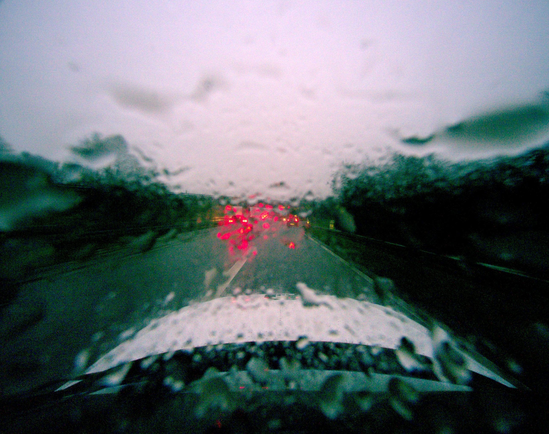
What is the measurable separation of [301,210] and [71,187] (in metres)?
53.1

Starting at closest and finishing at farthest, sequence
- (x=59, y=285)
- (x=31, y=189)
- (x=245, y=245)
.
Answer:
(x=59, y=285) → (x=245, y=245) → (x=31, y=189)

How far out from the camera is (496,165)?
54.3ft

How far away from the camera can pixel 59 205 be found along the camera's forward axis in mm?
37153

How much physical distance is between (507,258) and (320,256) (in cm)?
819

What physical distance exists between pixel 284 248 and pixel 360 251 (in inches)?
2636

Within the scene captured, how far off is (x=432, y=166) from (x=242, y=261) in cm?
1220

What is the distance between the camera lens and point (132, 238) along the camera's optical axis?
43.5ft

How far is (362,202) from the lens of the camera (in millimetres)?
24962

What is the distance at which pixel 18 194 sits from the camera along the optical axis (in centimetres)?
3573

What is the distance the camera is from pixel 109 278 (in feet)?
17.4

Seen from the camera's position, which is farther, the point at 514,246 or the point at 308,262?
the point at 514,246

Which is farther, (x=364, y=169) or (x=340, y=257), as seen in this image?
(x=364, y=169)

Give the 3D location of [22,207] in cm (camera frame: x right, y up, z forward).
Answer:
(-4211, 133, 3388)

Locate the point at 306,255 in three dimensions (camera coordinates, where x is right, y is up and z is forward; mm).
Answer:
(1068, -1484, 7823)

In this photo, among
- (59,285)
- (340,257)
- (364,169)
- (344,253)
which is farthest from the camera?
(364,169)

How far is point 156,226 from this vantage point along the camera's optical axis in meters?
17.2

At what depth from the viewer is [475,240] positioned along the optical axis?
11.0 m

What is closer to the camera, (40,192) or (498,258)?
(498,258)

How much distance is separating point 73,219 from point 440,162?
50.4 metres

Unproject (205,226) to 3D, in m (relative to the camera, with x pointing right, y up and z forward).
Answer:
(-9.16, -1.34, 25.78)

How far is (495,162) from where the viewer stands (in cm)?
1700

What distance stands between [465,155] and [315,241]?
1016 centimetres
